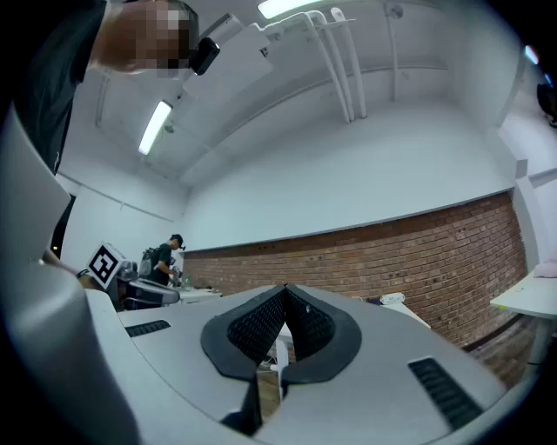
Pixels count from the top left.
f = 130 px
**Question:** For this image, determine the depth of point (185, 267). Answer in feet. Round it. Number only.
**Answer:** 8

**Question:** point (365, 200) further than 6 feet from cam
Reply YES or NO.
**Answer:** NO

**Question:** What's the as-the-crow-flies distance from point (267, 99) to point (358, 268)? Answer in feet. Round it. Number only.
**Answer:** 8

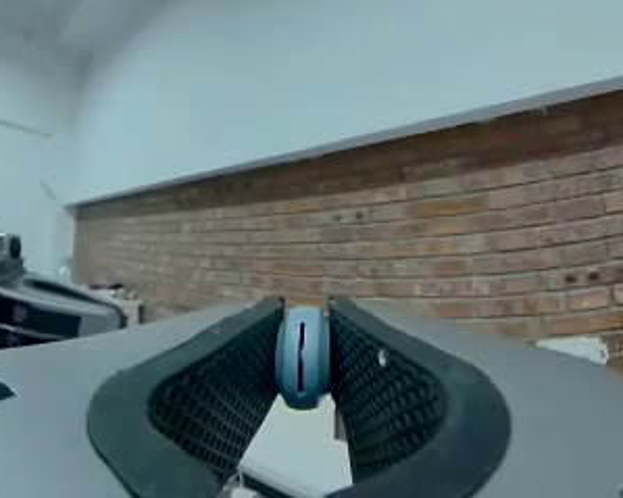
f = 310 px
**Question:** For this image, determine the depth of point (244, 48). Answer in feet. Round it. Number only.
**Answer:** 4

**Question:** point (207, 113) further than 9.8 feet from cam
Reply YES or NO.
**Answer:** NO

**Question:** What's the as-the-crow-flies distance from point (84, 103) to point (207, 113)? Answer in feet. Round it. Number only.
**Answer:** 8

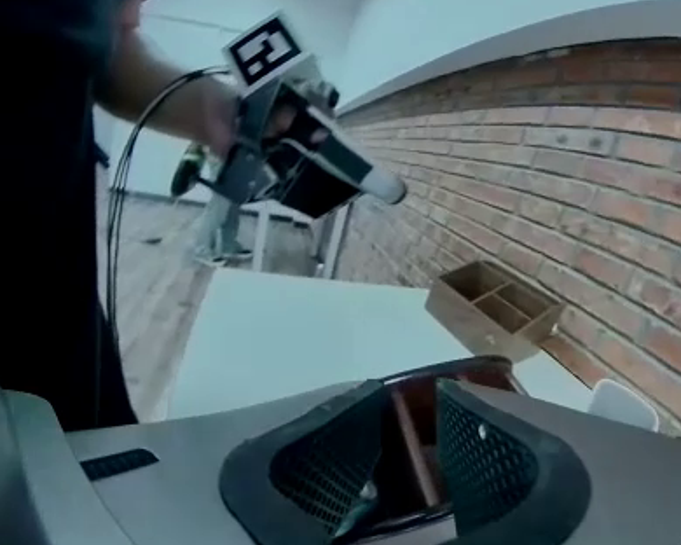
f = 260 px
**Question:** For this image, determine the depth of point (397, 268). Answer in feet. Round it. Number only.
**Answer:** 4

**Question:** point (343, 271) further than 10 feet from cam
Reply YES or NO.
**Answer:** NO

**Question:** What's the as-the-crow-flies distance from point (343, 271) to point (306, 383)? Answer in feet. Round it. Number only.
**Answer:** 5

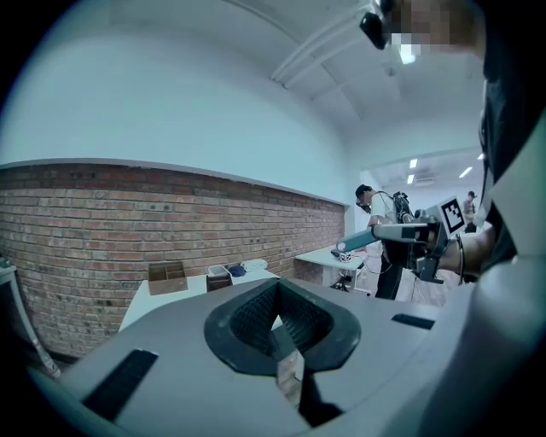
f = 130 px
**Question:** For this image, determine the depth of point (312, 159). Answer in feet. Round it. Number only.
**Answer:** 5

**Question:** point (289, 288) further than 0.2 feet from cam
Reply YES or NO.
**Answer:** YES

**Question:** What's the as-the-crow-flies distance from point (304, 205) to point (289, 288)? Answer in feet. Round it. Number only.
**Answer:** 5

